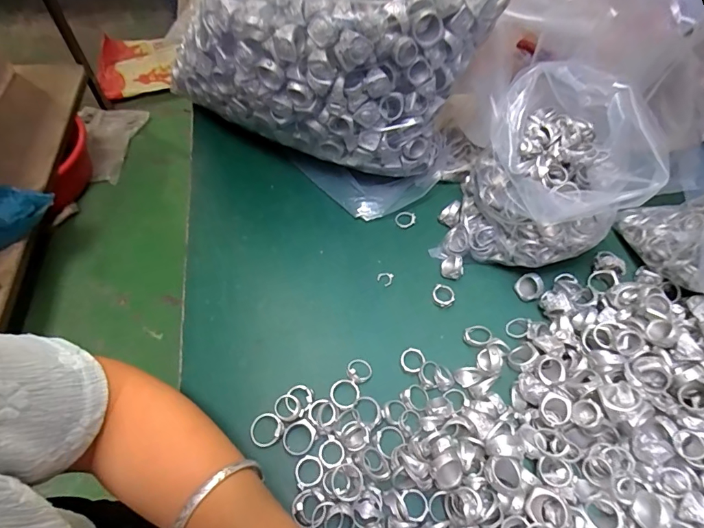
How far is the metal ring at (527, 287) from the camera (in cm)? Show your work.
Edges: (513, 287), (544, 287)
Actual size: about 3.1 cm
Size in the image = 544 - 513 = 31 px
Focal length: about 430 px
Depth = focal length * actual size / size in the image = 430 * 3.1 / 31 = 43.0 cm
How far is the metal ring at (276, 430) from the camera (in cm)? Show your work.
Edges: (267, 412), (267, 447)
Actual size: about 2.8 cm
Size in the image = 447 - 412 = 35 px
Depth = focal length * actual size / size in the image = 430 * 2.8 / 35 = 34.4 cm
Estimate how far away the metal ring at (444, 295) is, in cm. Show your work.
Edges: (442, 284), (442, 308)
Actual size: about 2.4 cm
Size in the image = 308 - 284 = 24 px
Depth = focal length * actual size / size in the image = 430 * 2.4 / 24 = 43.0 cm
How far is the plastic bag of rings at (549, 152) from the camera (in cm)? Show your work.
Edges: (432, 255), (641, 99)
Actual size: about 25.3 cm
Size in the image = sqrt((641 - 432)^2 + (255 - 99)^2) = 261 px
Depth = focal length * actual size / size in the image = 430 * 25.3 / 261 = 41.7 cm
